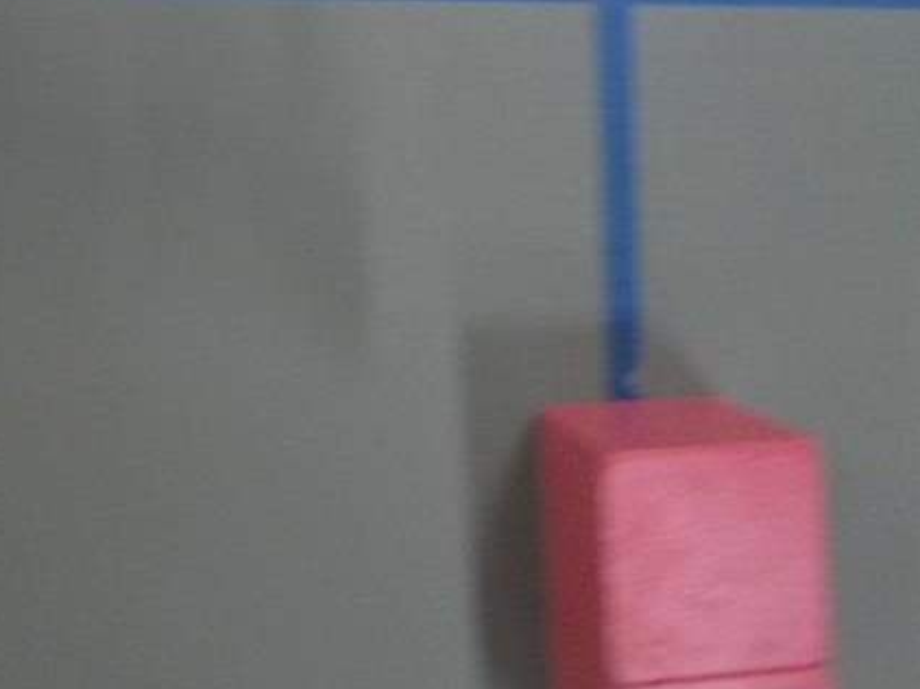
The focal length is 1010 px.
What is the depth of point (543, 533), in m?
0.261
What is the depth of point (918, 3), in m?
0.274
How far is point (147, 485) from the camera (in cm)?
25.3
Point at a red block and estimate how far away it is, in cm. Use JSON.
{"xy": [683, 506], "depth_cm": 21.1}
